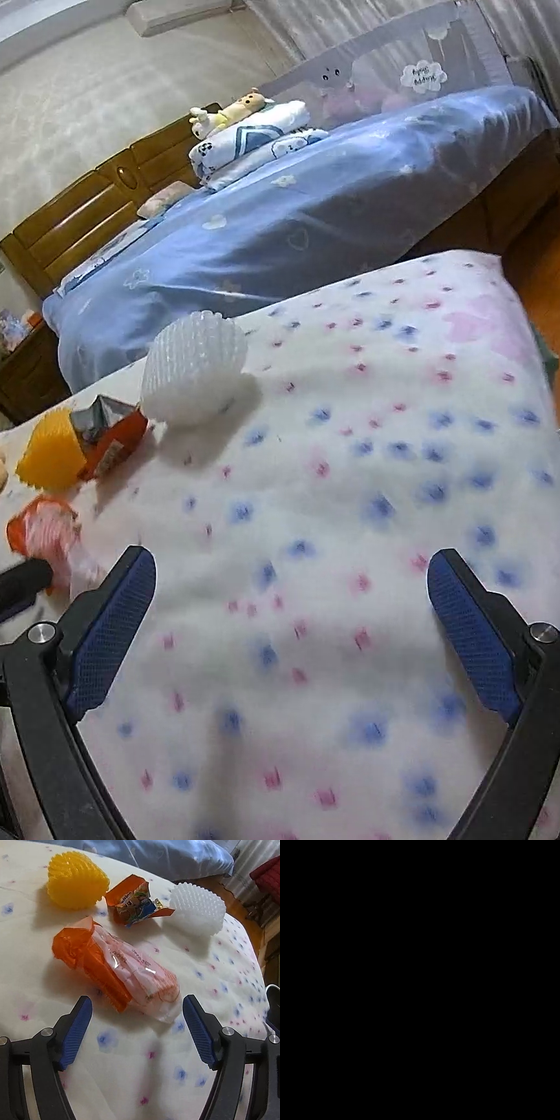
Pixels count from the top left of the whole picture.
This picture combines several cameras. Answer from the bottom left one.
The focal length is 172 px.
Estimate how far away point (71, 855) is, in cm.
17.4
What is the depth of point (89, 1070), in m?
0.106
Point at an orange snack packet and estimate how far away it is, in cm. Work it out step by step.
Pixel: (135, 903)
Endpoints: (116, 923), (149, 893)
Span in the image = √((149 − 116)² + (923 − 893)²) = 45 px
True span ≈ 5.4 cm
Distance from the camera = focal length × true span / span in the image = 172 × 5.4 / 45 = 20.6 cm
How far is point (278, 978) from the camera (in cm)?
76.1
